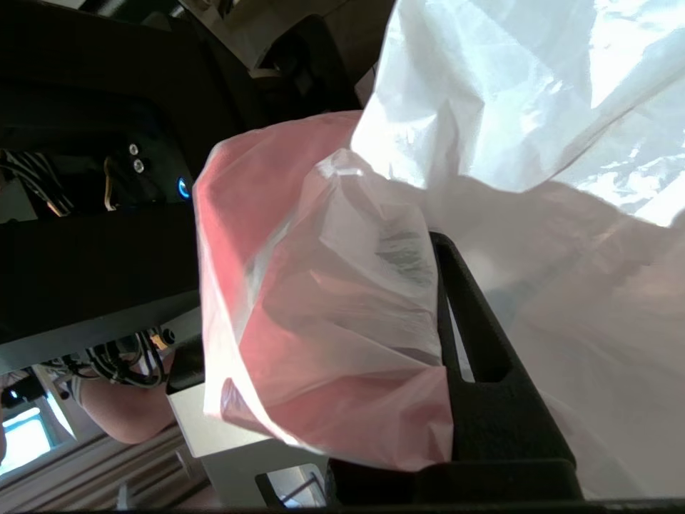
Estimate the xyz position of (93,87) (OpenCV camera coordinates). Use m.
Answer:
(-0.121, -0.083, 0.233)

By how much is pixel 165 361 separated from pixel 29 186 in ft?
0.513

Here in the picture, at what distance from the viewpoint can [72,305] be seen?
0.186 meters

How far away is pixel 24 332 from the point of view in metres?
0.170

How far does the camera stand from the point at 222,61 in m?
0.319

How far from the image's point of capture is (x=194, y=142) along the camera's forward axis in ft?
0.901

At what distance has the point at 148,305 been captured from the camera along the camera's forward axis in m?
0.220

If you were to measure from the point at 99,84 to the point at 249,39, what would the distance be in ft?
1.078

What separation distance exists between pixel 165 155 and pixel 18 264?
0.587 ft

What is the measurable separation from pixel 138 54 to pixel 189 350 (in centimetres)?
20.6

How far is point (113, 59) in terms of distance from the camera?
24.9 cm

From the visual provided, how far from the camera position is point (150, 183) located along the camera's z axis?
0.352 metres

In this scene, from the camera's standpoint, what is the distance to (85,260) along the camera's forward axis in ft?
0.645

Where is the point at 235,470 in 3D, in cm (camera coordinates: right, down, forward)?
(-7.6, 15.3, 33.2)

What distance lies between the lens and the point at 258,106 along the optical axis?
13.28 inches

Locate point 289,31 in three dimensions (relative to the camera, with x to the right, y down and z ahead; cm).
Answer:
(-5.3, -23.1, 47.2)

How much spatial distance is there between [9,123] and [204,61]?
0.388 feet
